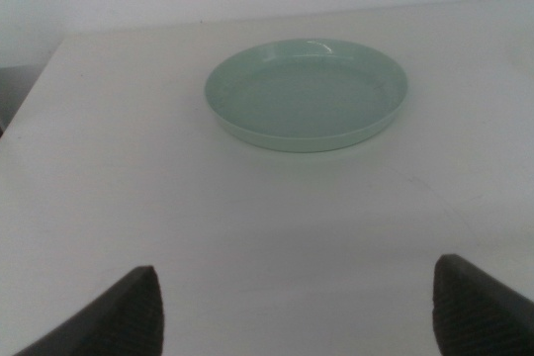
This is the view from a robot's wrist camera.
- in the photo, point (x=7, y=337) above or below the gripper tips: Below.
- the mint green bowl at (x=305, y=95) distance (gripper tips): 33 cm.
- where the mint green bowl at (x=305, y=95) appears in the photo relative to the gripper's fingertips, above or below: Above.
